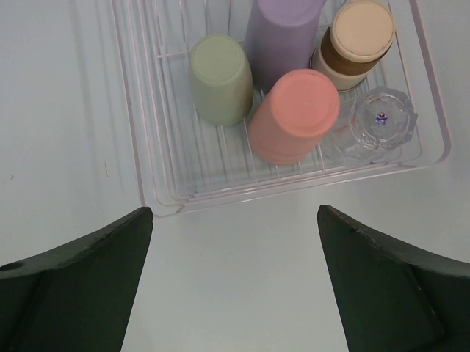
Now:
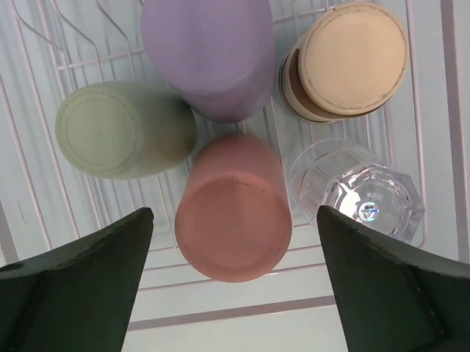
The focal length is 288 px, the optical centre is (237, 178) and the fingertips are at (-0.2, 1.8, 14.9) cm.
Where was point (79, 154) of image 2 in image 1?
[200, 72]
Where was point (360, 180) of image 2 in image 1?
[373, 96]
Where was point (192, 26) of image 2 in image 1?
out of view
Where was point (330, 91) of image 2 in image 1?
[352, 46]
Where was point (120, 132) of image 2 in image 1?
[229, 59]
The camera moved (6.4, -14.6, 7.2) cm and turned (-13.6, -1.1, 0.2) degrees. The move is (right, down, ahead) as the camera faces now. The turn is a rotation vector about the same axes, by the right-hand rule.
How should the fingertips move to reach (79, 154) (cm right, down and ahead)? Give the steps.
Match in image 1: (200, 72)
Lens distortion: small
With the camera's turn undone = (200, 72) rotated by (13.6, 1.1, -0.2) degrees = (201, -14)
Disparity in y = -14 − 154 = -168 px
Pixels from centre = -14 − 178 = -192 px
Depth = (focal length × move down − pixels from centre × move ahead) / disparity = (288 × (-14.6) − (-192) × 7.2) / (-168) = (-4204.8 − (-1382.4)) / (-168) = -2822.4 / (-168) = 16.8 cm
Right of the camera = (x − centre x) × depth / focal length = (79 − 237) × 16.8 / 288 = -9.2 cm
Down from the camera = (y − centre y) × depth / focal length = (154 − 178) × 16.8 / 288 = -1.4 cm
From the fingertips = (right, down, depth) − fingertips = (-9.2, -1.4, 16.8) − (-0.2, 1.8, 14.9) = (-9.0, -3.2, 1.9) cm
Is that point where the fingertips would close? no
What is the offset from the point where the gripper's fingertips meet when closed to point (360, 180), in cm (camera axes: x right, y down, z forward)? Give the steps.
Match in image 1: (373, 96)
Lens distortion: small
With the camera's turn undone = (373, 96) rotated by (13.6, 1.1, -0.2) degrees = (394, 13)
Disparity in y = 13 − 180 = -167 px
Pixels from centre = 13 − 178 = -165 px
Depth = (focal length × move down − pixels from centre × move ahead) / disparity = (288 × (-14.6) − (-165) × 7.2) / (-167) = (-4204.8 − (-1188)) / (-167) = -3016.8 / (-167) = 18.1 cm
Right of the camera = (x − centre x) × depth / focal length = (360 − 237) × 18.1 / 288 = 7.7 cm
Down from the camera = (y − centre y) × depth / focal length = (180 − 178) × 18.1 / 288 = 0.1 cm
From the fingertips = (right, down, depth) − fingertips = (7.7, 0.1, 18.1) − (-0.2, 1.8, 14.9) = (7.9, -1.7, 3.2) cm
Is that point where the fingertips would close? no
